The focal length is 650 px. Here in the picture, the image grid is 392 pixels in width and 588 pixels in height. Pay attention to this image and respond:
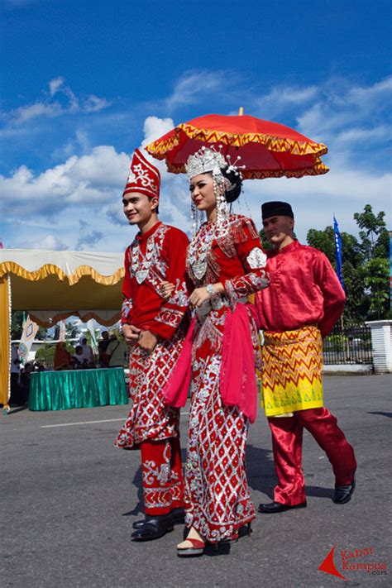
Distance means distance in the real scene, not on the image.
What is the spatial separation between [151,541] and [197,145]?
2841mm

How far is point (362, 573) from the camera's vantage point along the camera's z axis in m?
2.82

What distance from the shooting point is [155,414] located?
3.59 m

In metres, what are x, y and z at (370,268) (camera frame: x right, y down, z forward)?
(9.09, -1.33, 33.72)

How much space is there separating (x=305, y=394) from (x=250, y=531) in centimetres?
93

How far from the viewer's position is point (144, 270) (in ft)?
12.5

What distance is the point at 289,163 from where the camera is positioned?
16.4 ft

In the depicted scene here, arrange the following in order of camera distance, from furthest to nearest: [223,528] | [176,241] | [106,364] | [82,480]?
[106,364] > [82,480] > [176,241] > [223,528]

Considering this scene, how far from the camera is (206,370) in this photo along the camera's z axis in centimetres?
338

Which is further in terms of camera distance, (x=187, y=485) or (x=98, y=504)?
(x=98, y=504)

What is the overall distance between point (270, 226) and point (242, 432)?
59.8 inches

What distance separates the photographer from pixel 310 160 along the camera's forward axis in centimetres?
484

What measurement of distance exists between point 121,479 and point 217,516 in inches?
82.6

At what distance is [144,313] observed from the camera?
3.81m

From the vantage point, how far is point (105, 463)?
19.3 feet

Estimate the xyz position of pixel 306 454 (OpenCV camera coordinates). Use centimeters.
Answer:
(100, 145, 586)

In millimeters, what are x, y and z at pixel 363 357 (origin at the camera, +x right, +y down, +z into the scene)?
(5330, 2027, 20656)

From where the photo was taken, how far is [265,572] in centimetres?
286

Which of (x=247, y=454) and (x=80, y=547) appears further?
(x=247, y=454)

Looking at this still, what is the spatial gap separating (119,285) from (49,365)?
22905 mm

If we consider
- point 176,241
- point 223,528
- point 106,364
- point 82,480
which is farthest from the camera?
point 106,364

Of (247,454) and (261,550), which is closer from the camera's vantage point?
(261,550)

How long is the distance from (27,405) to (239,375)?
495 inches
